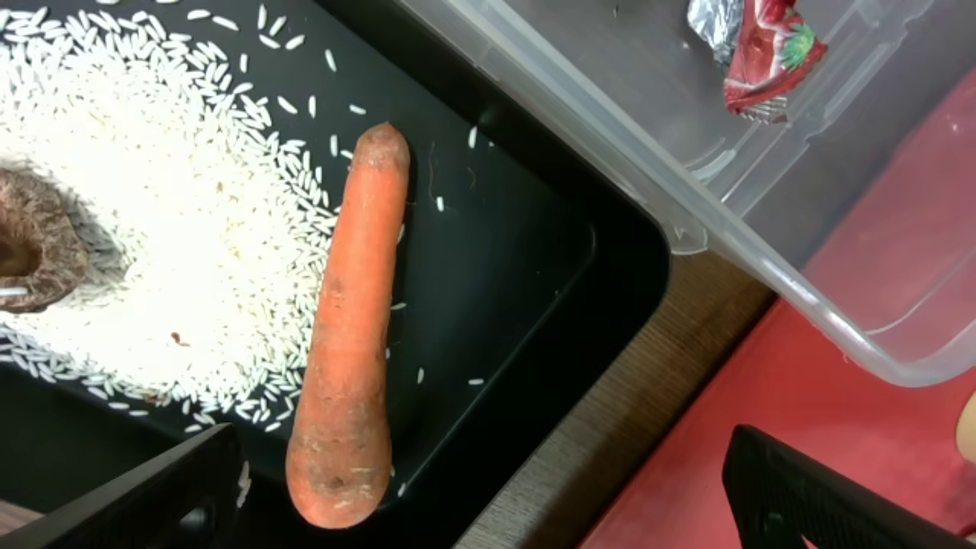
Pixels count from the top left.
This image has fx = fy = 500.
1. how far from the carrot are the gripper tips right now
roughly 3.8 inches
2. How far forward, along the gripper's axis, is the black tray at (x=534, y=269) from the tips of the jaws?
4.2 inches in the pointing direction.
3. Robot, how far are your fingertips from the red wrapper?
Distance is 6.1 inches.
4. How far apart sideways are the gripper tips and the black tray, and in what direction?
Estimate: 0.7 inches to the right.
